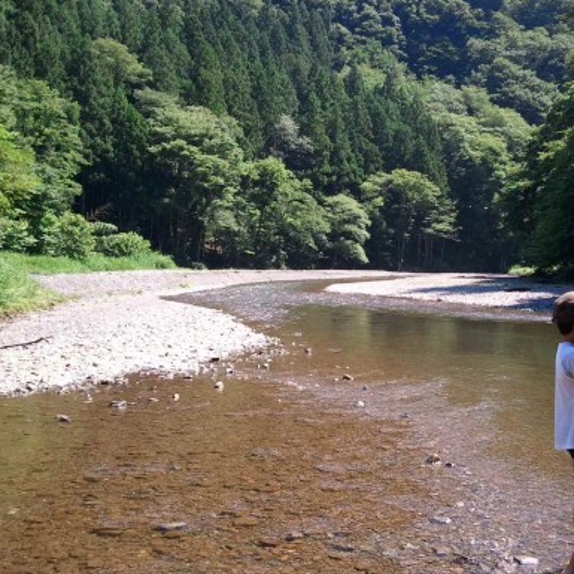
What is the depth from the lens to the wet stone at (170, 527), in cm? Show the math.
Edge pixels: (153, 528), (187, 524)
Real span across the view ~ 26.7 cm
Span in the image = sqrt((187 - 153)**2 + (528 - 524)**2) = 34 px
Focal length ~ 680 px
Depth = focal length * real span / span in the image = 680 * 26.7 / 34 = 534.0 cm
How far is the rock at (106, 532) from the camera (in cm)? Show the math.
Edge pixels: (90, 531), (125, 532)
Real span across the view ~ 27.0 cm
Span in the image = sqrt((125 - 90)**2 + (532 - 531)**2) = 35 px
Depth = focal length * real span / span in the image = 680 * 27.0 / 35 = 524.6 cm
